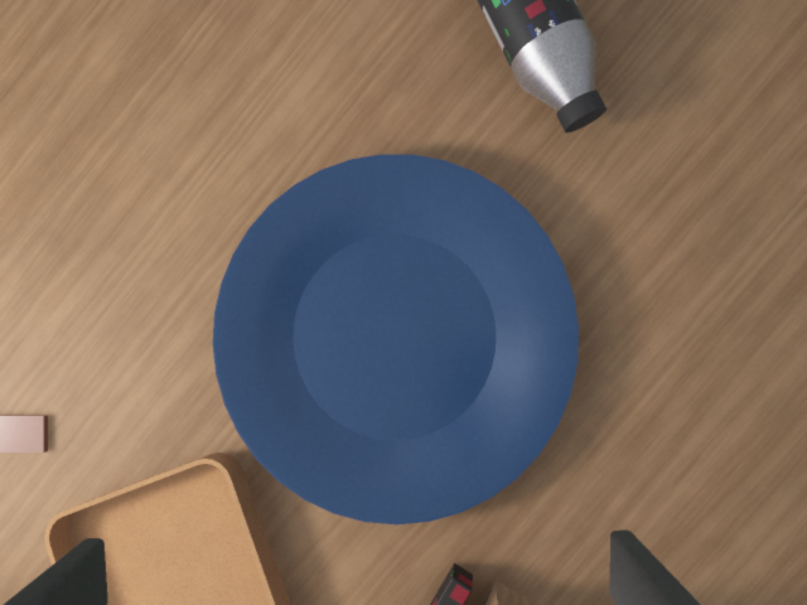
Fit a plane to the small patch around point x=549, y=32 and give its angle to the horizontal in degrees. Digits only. 7
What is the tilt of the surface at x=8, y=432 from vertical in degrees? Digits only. 90
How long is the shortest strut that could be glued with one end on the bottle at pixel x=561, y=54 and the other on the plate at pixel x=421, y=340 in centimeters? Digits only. 6
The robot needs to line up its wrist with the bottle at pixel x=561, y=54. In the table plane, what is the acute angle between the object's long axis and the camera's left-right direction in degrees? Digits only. 65
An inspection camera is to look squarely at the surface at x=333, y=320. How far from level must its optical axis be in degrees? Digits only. 90
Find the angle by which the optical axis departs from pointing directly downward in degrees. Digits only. 8
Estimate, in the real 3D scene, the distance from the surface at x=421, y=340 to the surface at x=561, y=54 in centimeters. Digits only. 21
